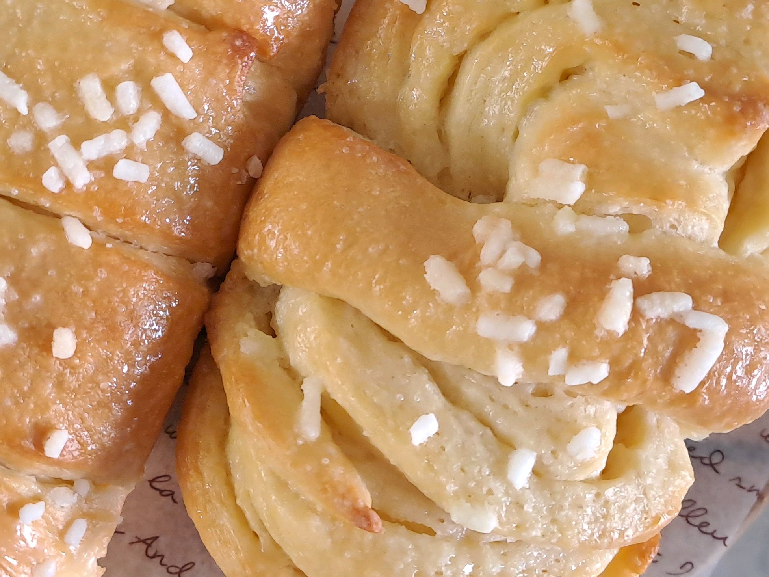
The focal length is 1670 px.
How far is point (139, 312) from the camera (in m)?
0.23
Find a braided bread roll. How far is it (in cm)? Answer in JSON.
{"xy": [526, 256], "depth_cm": 21.9}
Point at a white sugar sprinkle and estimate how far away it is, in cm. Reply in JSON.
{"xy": [700, 350], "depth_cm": 21.6}
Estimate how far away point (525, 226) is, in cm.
22.2
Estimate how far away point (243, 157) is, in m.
0.24
